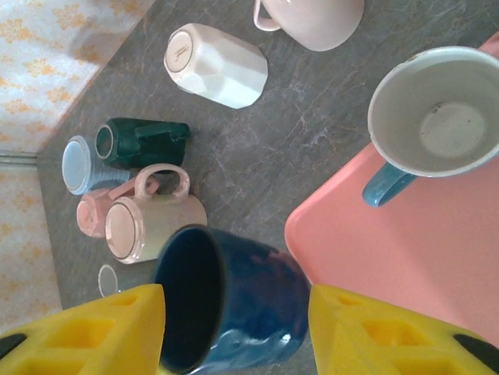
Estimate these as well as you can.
Hey, is the dark green mug at pixel (128, 142) within 700 mm of your fingertips right now? Return a boolean.
Answer:
True
left or right of the jaws: the white mug at pixel (433, 115)
Answer in a sentence.
Answer:
The side of the gripper that the white mug at pixel (433, 115) is on is the right.
So if I just push forward from here, do I pass within 41 mm of the dark blue mug at pixel (237, 292)? Return a boolean.
Answer:
False
How much more must the gripper move forward for its fingers to be level with the dark blue mug at pixel (237, 292)? Answer in a sentence.
Answer:
In the gripper's forward direction, the gap from the tips to the dark blue mug at pixel (237, 292) measures 65 mm.
Distance of the cream-white mug at pixel (141, 221) from the lens? Answer in a sentence.
Answer:
Looking through the camera, the cream-white mug at pixel (141, 221) is about 390 mm away.
What's the approach-axis offset to the white mug at pixel (433, 115) from the fingertips? Answer in a sentence.
Answer:
In the gripper's forward direction, the gap from the tips to the white mug at pixel (433, 115) measures 214 mm.
